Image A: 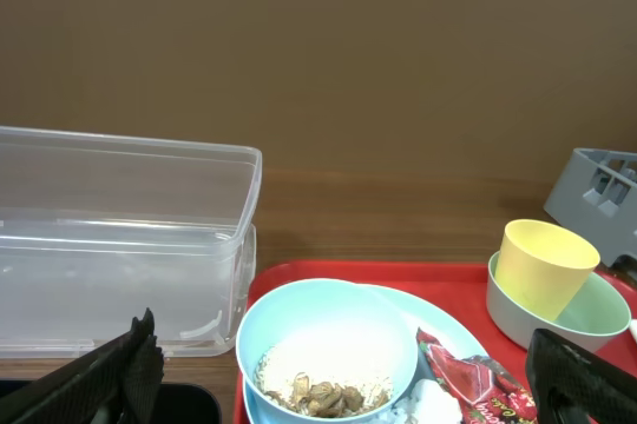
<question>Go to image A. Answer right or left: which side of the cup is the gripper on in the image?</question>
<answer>left</answer>
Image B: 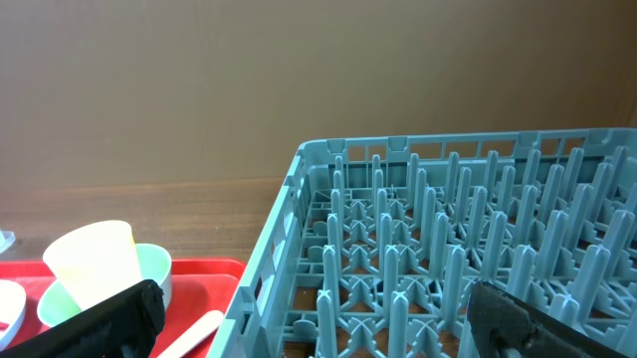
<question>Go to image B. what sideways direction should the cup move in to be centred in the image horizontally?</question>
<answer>right</answer>
